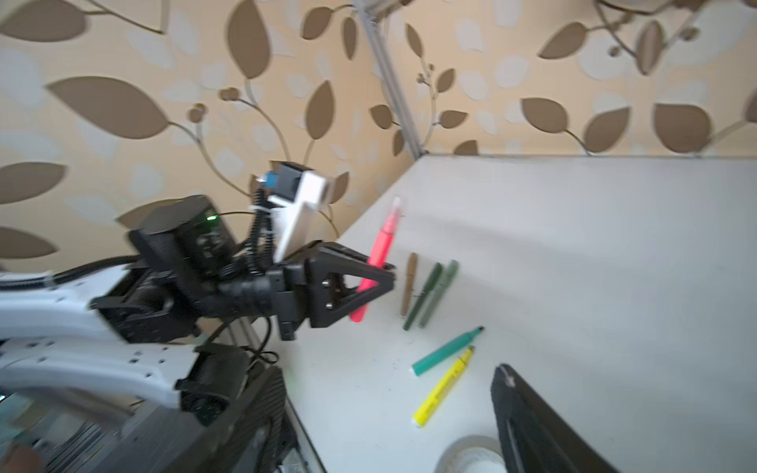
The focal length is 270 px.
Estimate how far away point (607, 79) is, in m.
0.491
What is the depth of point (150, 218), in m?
0.241
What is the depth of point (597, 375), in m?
0.301
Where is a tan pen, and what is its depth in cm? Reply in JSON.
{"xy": [410, 283], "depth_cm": 51.3}
